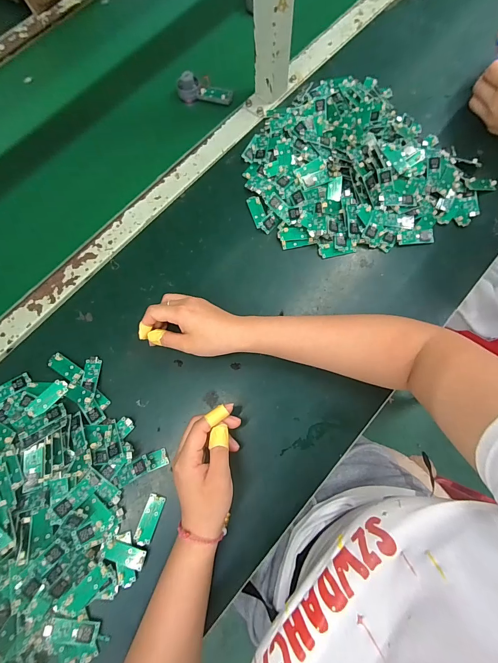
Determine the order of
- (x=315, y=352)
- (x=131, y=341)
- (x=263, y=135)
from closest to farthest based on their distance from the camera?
1. (x=315, y=352)
2. (x=131, y=341)
3. (x=263, y=135)

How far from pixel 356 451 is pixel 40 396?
0.468 metres

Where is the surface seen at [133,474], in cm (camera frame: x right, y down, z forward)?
(-13.0, 16.2, 35.3)

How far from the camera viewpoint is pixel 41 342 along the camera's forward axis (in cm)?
41.3

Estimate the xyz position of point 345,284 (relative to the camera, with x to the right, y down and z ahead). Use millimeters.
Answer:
(130, -64, 422)

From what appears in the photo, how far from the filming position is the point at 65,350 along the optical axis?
40.3 cm

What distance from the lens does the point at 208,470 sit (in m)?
0.305

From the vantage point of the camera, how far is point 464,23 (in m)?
0.543

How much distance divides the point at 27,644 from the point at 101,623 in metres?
0.067

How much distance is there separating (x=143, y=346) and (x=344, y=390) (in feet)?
0.841

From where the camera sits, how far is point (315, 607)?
0.222m

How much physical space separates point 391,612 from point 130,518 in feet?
0.897

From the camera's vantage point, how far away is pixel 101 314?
415mm

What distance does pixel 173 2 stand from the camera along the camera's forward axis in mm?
643

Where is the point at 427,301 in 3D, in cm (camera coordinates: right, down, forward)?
(23.3, -3.9, 40.7)

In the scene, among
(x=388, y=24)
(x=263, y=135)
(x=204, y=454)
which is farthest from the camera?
(x=388, y=24)

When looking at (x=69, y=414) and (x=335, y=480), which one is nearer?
(x=69, y=414)

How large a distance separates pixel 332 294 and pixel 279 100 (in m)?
0.338

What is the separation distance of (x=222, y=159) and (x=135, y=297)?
254 millimetres

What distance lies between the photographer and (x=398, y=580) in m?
0.202

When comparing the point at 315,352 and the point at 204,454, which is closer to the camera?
the point at 204,454

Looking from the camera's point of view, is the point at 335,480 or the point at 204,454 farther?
the point at 335,480

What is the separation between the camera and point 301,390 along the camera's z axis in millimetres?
385
